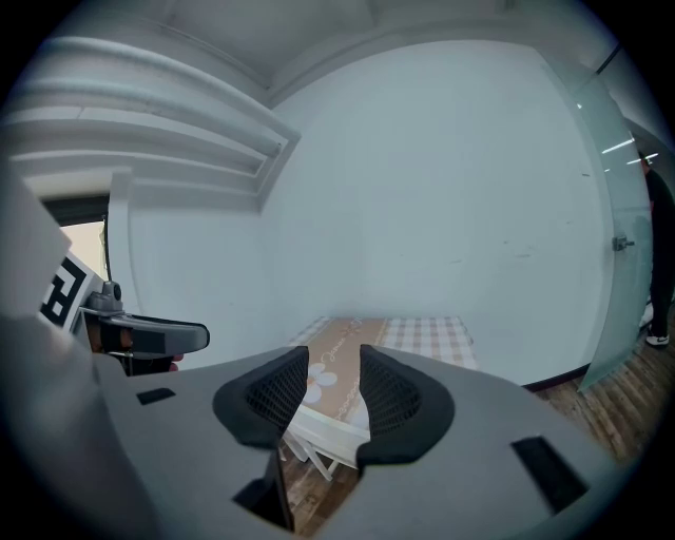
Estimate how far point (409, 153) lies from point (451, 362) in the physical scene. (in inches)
about 37 inches
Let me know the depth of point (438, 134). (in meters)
about 0.61 meters
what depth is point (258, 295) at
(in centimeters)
about 112 centimeters
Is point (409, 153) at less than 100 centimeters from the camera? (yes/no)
yes
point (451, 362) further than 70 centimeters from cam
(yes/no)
no
